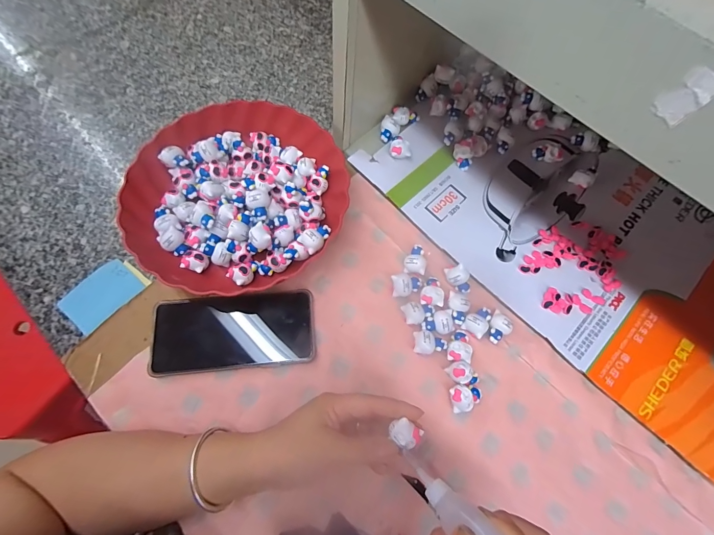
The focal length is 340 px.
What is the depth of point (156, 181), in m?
0.38
